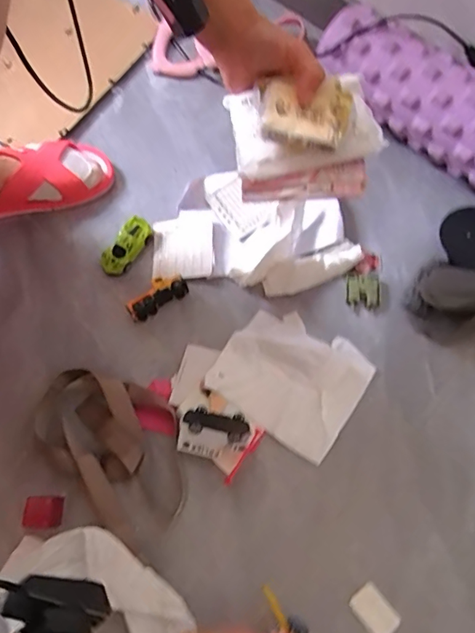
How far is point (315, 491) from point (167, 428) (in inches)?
6.95

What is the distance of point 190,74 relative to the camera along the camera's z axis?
704 millimetres

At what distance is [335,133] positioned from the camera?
0.411 metres

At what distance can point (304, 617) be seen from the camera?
19.15 inches

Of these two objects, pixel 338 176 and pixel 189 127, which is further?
pixel 189 127

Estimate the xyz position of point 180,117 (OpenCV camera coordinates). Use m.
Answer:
(-0.081, -0.282, 0.682)

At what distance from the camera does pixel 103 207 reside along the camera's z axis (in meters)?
0.639

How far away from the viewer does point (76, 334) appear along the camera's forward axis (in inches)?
23.30

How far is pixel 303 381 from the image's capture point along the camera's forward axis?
1.806 ft

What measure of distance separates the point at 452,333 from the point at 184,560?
0.392 meters

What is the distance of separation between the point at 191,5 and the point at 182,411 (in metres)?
0.389

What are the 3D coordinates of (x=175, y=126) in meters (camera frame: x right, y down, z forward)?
(-0.087, -0.268, 0.680)

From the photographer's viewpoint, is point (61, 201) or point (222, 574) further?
point (61, 201)

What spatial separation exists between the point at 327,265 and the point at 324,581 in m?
0.350

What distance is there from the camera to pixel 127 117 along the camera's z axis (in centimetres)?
69.2

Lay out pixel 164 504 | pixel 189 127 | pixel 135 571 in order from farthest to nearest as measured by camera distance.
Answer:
1. pixel 189 127
2. pixel 164 504
3. pixel 135 571

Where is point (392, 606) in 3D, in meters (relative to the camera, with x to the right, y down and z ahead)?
(0.156, 0.292, 0.483)

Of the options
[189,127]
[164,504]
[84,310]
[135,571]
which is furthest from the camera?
[189,127]

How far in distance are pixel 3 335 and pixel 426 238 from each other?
1.766 feet

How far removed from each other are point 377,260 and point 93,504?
0.435 metres

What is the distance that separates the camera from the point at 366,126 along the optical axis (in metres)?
0.439

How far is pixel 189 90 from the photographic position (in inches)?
27.15

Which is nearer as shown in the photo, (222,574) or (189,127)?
(222,574)
